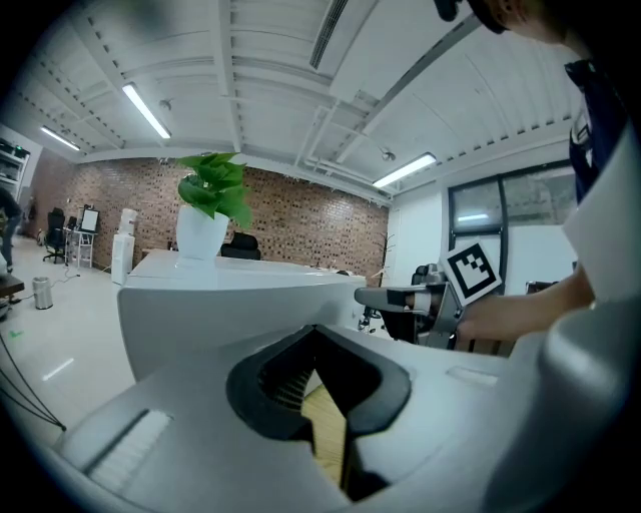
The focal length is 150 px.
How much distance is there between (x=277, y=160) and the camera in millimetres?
2623

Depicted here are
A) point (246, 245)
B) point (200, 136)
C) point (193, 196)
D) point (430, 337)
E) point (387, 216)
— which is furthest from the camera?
point (387, 216)

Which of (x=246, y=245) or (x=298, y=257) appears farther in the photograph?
(x=298, y=257)

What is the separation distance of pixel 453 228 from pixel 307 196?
8.969 ft

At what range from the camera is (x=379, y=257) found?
3.350 metres

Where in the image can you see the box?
(324, 426)

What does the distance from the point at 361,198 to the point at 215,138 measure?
3.209m

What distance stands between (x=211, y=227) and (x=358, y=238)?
3126mm

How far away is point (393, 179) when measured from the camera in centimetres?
219.3

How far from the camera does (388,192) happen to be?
3.199 meters

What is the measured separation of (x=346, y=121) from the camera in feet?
5.540

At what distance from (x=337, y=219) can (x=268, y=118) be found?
7.026ft

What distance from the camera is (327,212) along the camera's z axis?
9.596ft

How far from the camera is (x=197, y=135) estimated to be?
1.921 m

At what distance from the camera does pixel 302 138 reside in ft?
7.103

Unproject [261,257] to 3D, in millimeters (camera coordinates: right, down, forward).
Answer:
(-979, 31, 2550)

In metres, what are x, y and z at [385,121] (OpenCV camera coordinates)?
(0.895, -1.785, 1.531)

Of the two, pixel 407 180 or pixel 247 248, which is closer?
pixel 247 248
